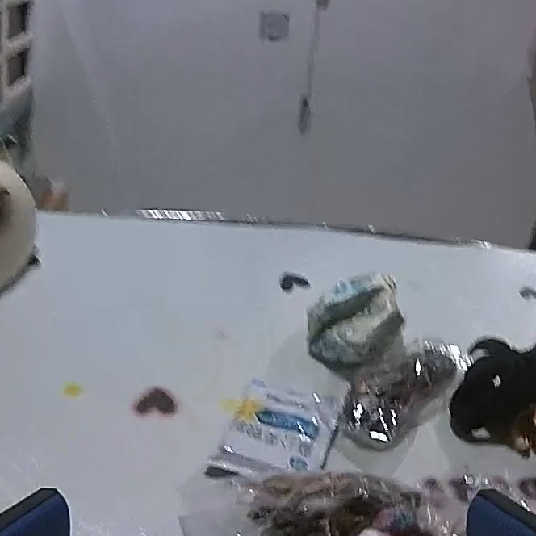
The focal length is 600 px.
Suppose the frame were flipped horizontally; would the black scrunchie then be leftward of the white-blue packet at pixel (274,424)?
[1] yes
[2] no
Answer: [1]
Claim one: the black scrunchie sits left of the silvery foil pack. Claim two: the black scrunchie sits right of the silvery foil pack. Which claim is true, the second claim or the first claim?
[1] the first claim
[2] the second claim
Answer: [2]
If the picture were rotated 90 degrees to the left, would the white-blue packet at pixel (274,424) sit above or below the silvery foil pack?
[1] below
[2] above
Answer: [1]
Suppose the image is cut in two down the middle and only the left piece is saved. Is the rolled green-white cloth at pixel (355,319) in the saved piece?
[1] no
[2] yes
Answer: [1]
